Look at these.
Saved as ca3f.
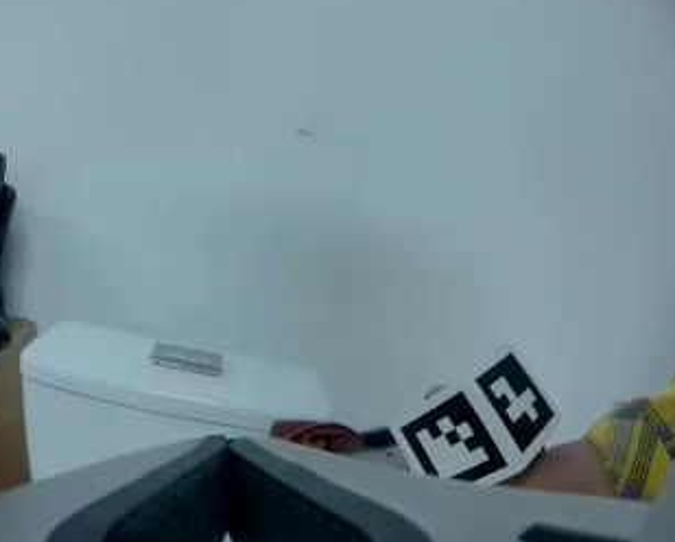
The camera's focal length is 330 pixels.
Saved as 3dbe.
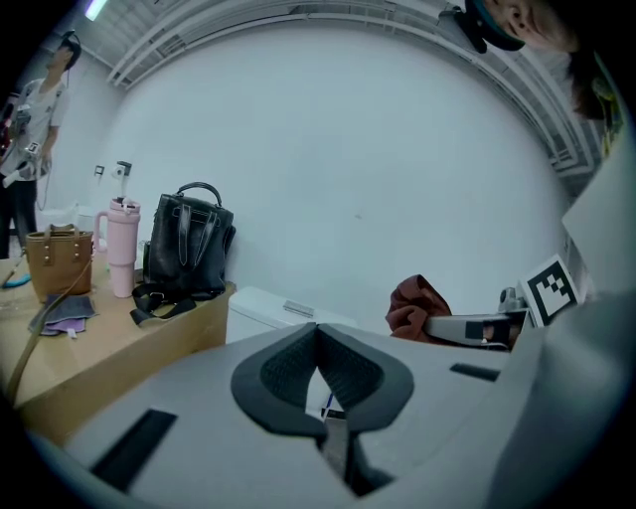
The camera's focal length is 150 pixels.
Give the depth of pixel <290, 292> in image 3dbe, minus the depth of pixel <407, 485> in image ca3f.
18.7 inches.

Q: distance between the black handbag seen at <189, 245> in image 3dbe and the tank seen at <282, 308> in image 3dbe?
Approx. 12.3 inches.

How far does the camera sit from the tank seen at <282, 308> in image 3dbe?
Approx. 15.1 inches.

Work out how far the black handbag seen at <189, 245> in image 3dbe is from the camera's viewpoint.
Approx. 13.3 inches.

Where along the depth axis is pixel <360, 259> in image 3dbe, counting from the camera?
Approx. 20.8 inches.

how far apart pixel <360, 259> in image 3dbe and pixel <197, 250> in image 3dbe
Approx. 20.7 inches.

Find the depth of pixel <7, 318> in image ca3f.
Approx. 14.5 inches.

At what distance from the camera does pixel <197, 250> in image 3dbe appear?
Approx. 14.2 inches.

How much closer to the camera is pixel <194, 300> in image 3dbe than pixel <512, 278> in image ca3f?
12.0 inches.

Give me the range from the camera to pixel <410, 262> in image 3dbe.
Approx. 20.4 inches.

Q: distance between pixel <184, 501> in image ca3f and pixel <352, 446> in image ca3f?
Approx. 10.3 inches.

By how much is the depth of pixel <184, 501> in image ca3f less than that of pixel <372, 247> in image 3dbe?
17.9 inches.

